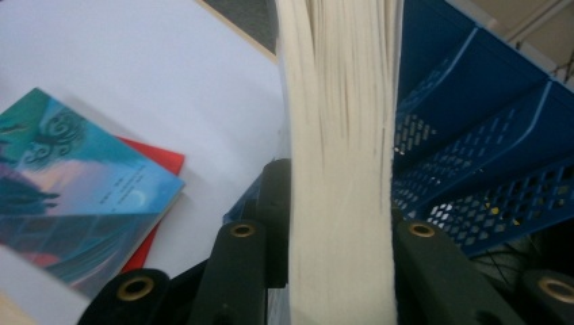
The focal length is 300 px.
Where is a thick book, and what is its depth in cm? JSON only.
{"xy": [88, 194], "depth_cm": 36.1}
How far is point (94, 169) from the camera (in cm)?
37.1
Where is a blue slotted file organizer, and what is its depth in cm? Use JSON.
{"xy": [483, 178], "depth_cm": 39.5}
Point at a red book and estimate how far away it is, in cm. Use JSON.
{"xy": [168, 159], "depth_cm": 43.0}
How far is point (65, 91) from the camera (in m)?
0.442
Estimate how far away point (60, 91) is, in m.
0.441
